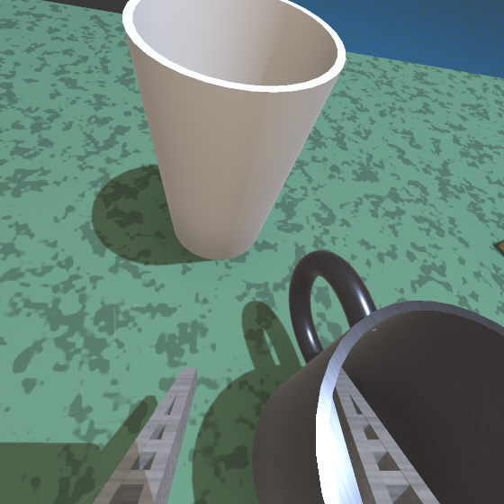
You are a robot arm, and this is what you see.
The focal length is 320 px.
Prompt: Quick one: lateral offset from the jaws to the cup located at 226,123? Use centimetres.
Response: Left: 1 cm.

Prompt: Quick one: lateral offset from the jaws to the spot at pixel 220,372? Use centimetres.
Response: Left: 2 cm.

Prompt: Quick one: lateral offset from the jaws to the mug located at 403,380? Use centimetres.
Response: Right: 6 cm.

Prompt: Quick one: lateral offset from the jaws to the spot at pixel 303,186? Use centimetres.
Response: Right: 3 cm.

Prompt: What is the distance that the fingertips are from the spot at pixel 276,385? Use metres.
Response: 0.06 m.

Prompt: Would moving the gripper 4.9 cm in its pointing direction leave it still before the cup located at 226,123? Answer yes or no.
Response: No.

